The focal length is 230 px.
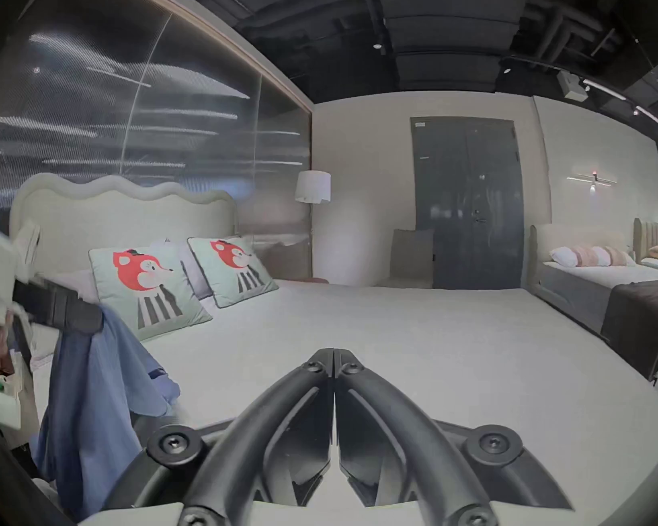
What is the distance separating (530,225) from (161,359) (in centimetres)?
343.7

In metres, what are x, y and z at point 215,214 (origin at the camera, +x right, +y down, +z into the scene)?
(-0.805, -0.337, 1.471)

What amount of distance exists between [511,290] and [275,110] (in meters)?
2.705

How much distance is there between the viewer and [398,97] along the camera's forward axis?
7.937 ft

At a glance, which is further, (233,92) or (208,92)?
(233,92)

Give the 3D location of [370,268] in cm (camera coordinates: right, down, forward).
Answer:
(52.4, 7.1, 286.0)

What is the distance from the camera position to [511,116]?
1.911 metres

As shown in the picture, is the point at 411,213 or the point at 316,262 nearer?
the point at 411,213

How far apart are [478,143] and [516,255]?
148.3 cm

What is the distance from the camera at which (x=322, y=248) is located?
303.4cm

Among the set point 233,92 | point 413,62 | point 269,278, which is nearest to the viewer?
point 269,278

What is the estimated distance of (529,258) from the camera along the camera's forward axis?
2104 millimetres

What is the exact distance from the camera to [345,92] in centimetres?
265.9

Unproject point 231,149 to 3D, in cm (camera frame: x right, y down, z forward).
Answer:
(-81.8, -93.1, 163.4)

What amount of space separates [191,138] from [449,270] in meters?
2.928

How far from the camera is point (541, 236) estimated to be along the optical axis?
189.1 centimetres

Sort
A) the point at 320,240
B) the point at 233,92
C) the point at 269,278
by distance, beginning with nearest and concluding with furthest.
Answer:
1. the point at 269,278
2. the point at 233,92
3. the point at 320,240

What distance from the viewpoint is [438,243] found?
8.365ft

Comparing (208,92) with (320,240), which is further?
(320,240)

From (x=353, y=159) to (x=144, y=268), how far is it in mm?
2699

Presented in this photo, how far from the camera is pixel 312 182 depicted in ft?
7.202

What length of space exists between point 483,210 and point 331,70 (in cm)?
298.5

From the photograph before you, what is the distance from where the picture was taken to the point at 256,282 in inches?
45.95
